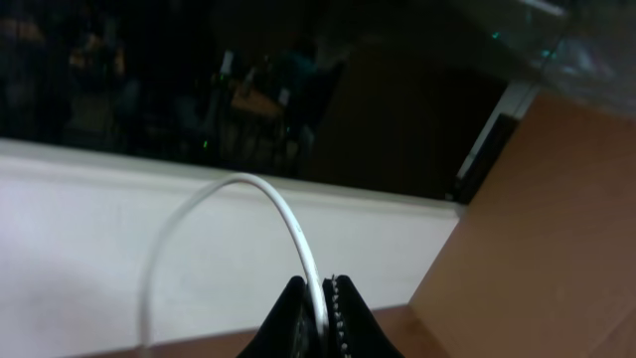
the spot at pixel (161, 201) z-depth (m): 0.498
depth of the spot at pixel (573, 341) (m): 0.730
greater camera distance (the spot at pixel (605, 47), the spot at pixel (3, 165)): spot at pixel (605, 47)
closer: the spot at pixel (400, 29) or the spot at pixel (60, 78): spot at pixel (60, 78)
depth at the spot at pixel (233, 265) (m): 0.637
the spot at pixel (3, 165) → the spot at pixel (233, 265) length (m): 0.376
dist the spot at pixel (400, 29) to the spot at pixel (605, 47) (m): 0.511
